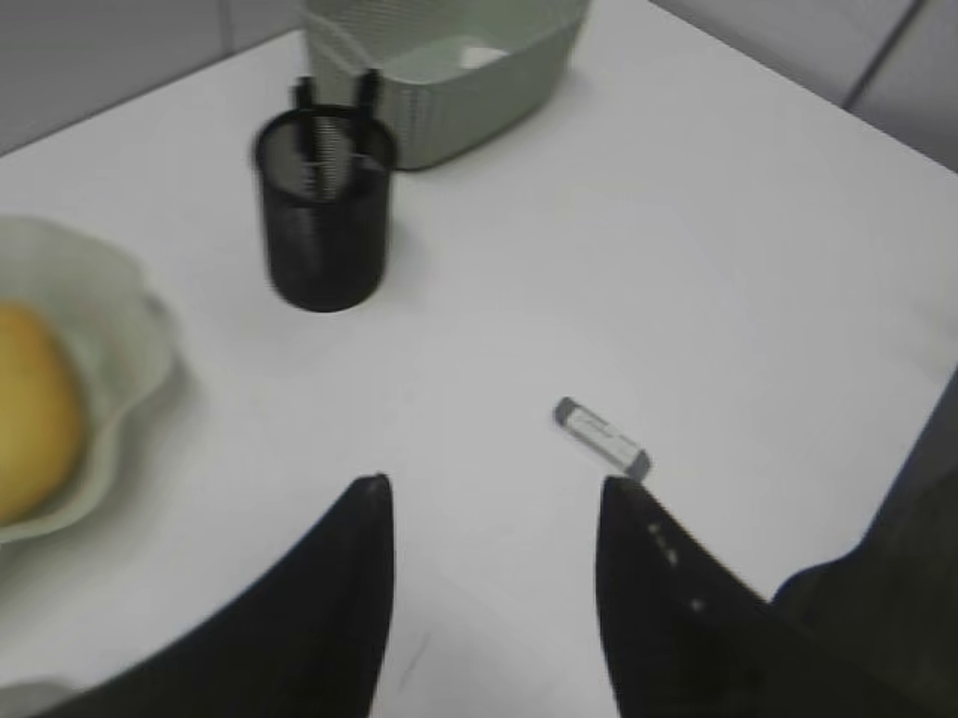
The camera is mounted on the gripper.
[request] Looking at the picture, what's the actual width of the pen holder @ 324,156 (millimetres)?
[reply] 70 millimetres
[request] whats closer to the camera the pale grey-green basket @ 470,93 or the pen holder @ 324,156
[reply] The pen holder
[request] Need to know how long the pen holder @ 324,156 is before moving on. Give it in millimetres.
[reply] 123 millimetres
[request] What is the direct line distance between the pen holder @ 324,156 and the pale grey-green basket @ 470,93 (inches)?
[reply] 5.2 inches
